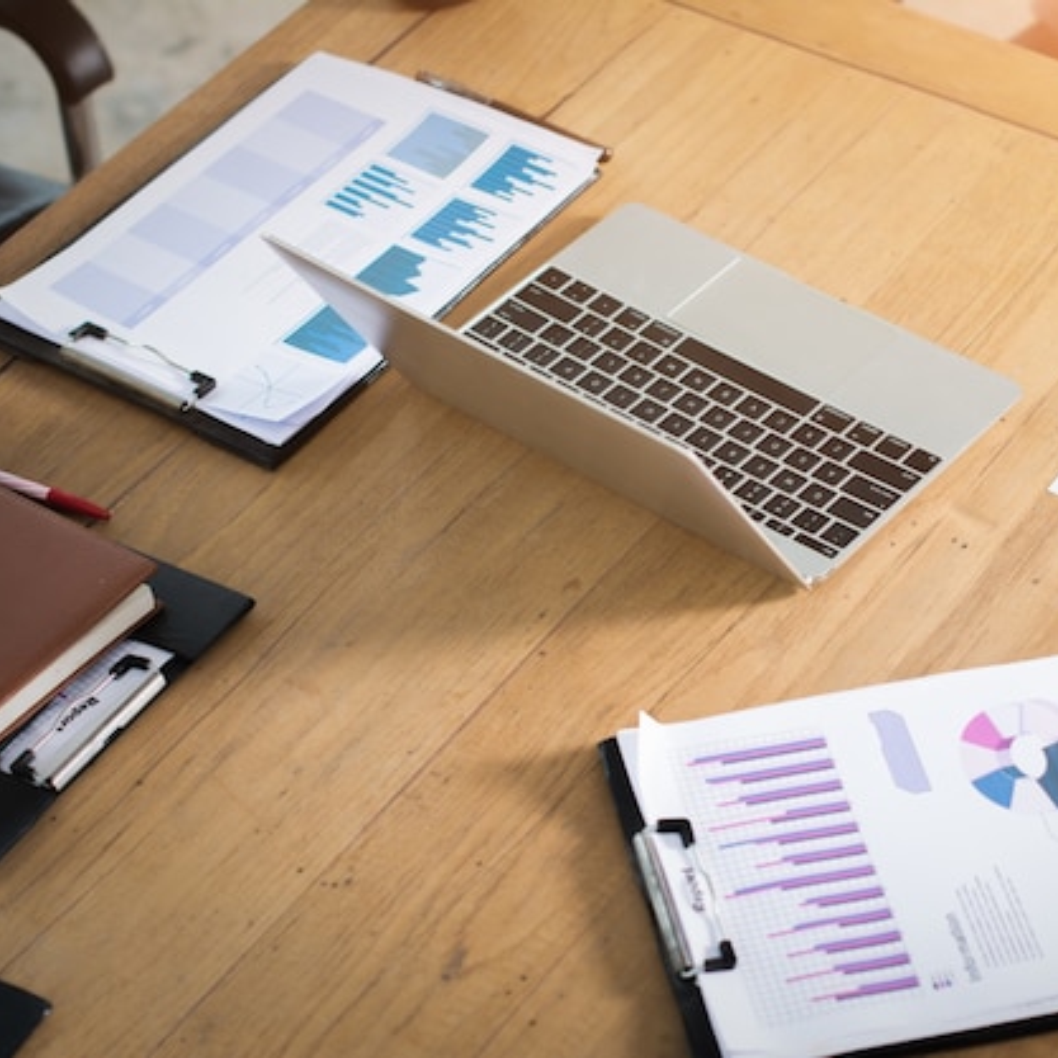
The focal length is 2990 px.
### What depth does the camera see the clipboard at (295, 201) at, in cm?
175.0 cm

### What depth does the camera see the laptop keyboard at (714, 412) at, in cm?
161.5 cm

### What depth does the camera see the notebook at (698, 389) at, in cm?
162.8 cm

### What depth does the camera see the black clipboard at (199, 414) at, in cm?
164.4 cm

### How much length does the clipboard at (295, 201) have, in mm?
345 mm

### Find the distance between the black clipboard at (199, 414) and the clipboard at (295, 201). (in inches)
6.7 in

